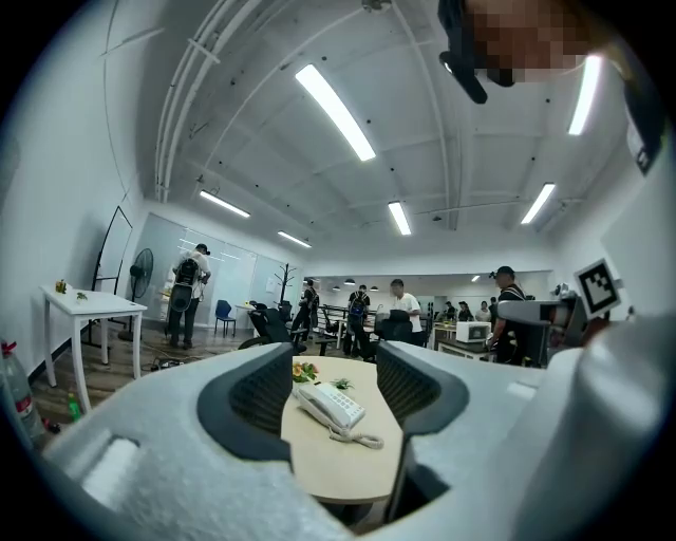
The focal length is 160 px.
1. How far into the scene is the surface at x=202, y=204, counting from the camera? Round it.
11 ft.
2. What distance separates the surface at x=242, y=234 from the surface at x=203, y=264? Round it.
8 ft.
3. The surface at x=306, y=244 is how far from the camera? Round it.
16 ft.
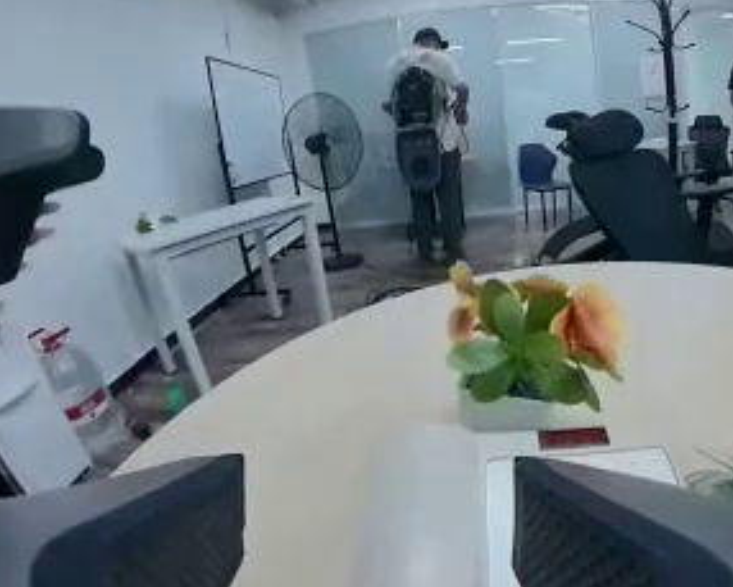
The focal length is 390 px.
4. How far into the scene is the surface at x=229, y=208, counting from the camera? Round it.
7 ft.
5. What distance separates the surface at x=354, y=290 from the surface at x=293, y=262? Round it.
4 ft.
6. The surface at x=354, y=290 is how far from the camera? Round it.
9 ft.
